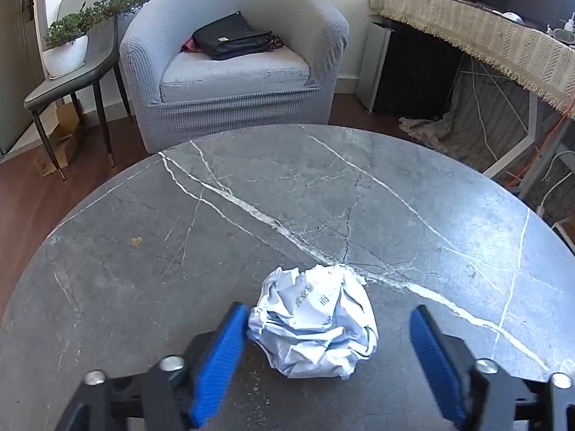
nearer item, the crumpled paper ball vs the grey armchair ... The crumpled paper ball.
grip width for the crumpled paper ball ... 5.2 centimetres.
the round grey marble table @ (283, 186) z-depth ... 19.7 centimetres.
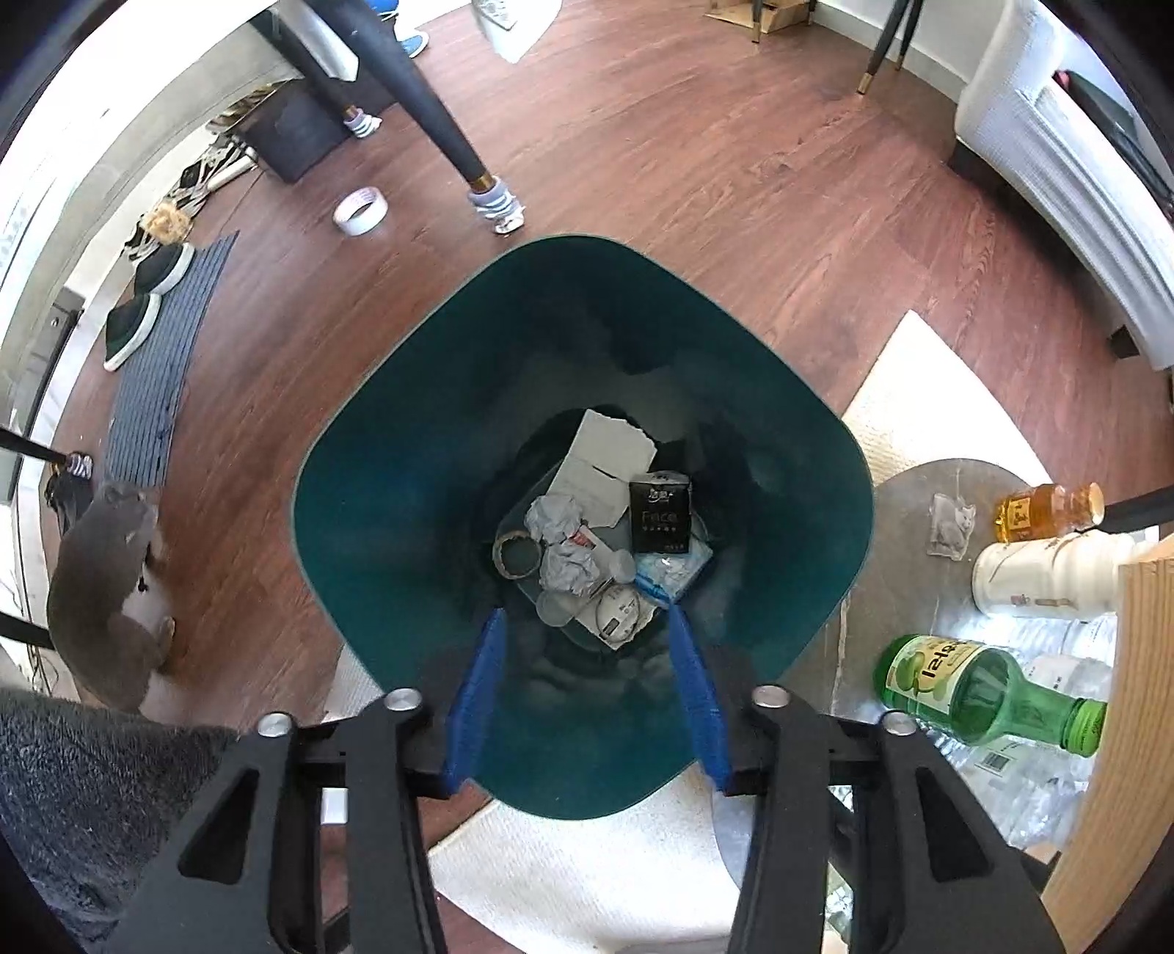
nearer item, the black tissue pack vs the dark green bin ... The dark green bin.
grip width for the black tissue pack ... 5.4 centimetres.
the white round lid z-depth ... 42.5 centimetres.
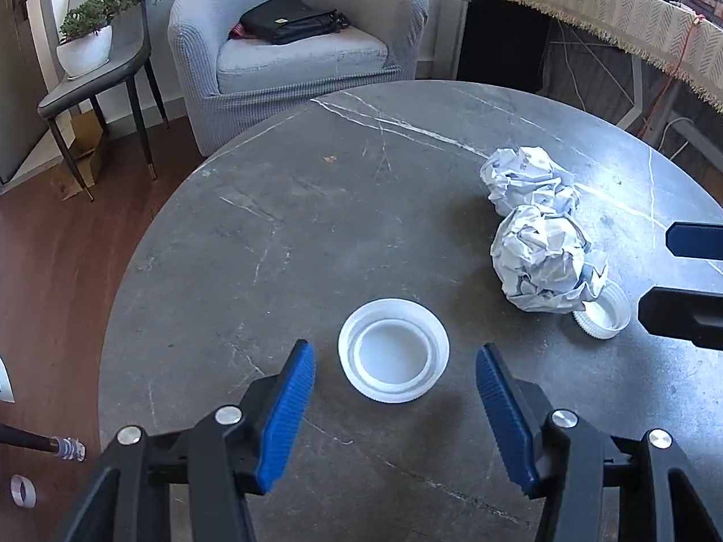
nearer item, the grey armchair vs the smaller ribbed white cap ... The smaller ribbed white cap.
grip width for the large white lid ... 4.2 centimetres.
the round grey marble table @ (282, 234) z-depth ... 17.0 centimetres.
